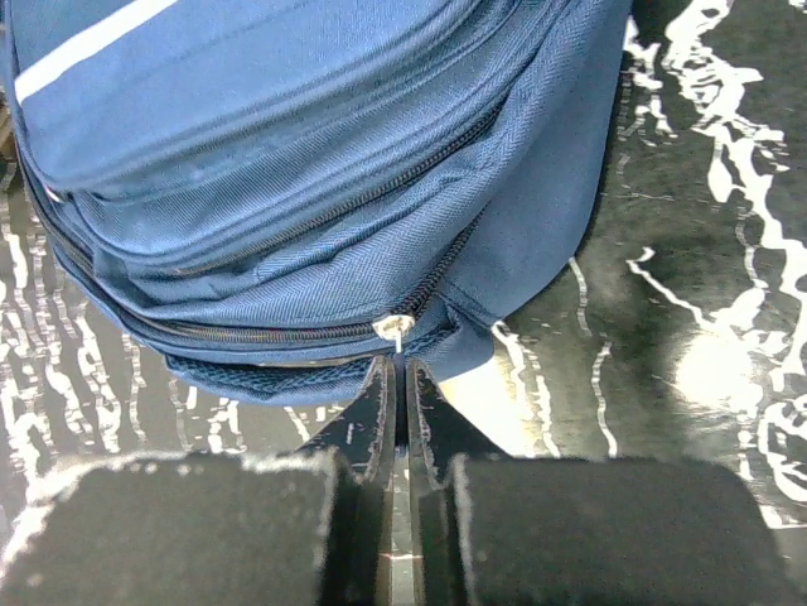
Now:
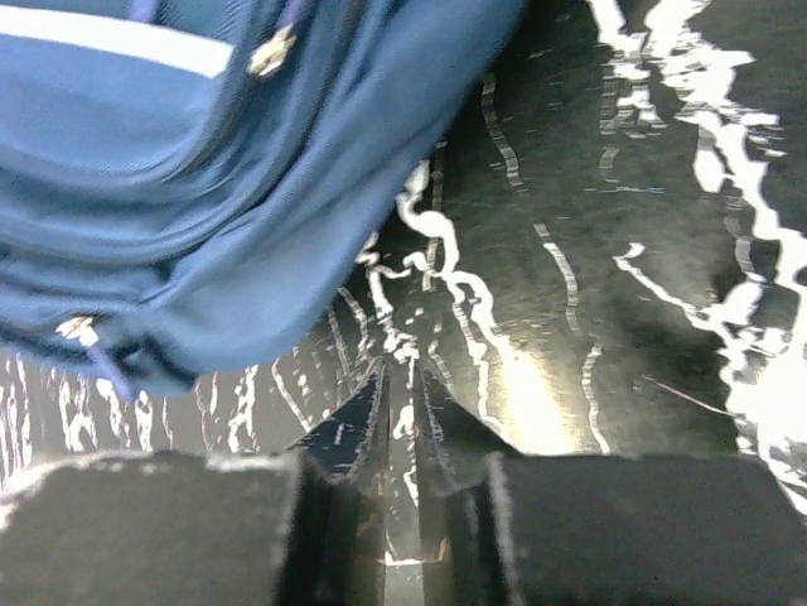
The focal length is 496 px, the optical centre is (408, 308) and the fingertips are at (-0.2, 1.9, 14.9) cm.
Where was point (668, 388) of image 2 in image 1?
[676, 386]
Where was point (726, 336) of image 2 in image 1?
[732, 338]
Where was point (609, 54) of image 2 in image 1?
[629, 62]
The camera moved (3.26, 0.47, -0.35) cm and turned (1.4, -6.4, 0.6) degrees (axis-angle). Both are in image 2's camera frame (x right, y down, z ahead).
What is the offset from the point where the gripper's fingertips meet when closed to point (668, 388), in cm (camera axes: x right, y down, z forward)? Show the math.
Match in image 1: (676, 386)
Lens distortion: small
Corrected for the turn = (676, 386) rotated by (-1.4, 6.4, -0.6) degrees = (755, 401)
Disparity in x = 755 - 668 = 87 px
Pixels from centre = 755 - 408 = 347 px
Depth = (focal length · move right - pixels from centre · move ahead) / disparity = (496 · 3.26 - 347 · (-0.35)) / 87 = (1616.96 - (-121.45)) / 87 = 1738.41 / 87 = 20.0 cm
Right of the camera = (x - centre x) · depth / focal length = (668 - 408) · 20.0 / 496 = 10.5 cm
Down from the camera = (y - centre y) · depth / focal length = (388 - 308) · 20.0 / 496 = 3.2 cm
From the fingertips = (right, down, depth) - fingertips = (10.5, 3.2, 20.0) - (-0.2, 1.9, 14.9) = (10.7, 1.3, 5.1) cm
Would closing now pinch that exact spot? no
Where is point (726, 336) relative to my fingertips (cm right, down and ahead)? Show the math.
Match in image 1: (732, 338)
Lens distortion: small
Corrected for the turn = (732, 338) rotated by (-1.4, 6.4, -0.6) degrees = (819, 349)
Disparity in x = 819 - 726 = 93 px
Pixels from centre = 819 - 408 = 411 px
Depth = (focal length · move right - pixels from centre · move ahead) / disparity = (496 · 3.26 - 411 · (-0.35)) / 93 = (1616.96 - (-143.85)) / 93 = 1760.81 / 93 = 18.9 cm
Right of the camera ≈ 12.3 cm
Down from the camera ≈ 1.1 cm
From the fingertips = (right, down, depth) - fingertips = (12.3, 1.1, 18.9) - (-0.2, 1.9, 14.9) = (12.5, -0.8, 4.0) cm
Would closing now pinch that exact spot? no
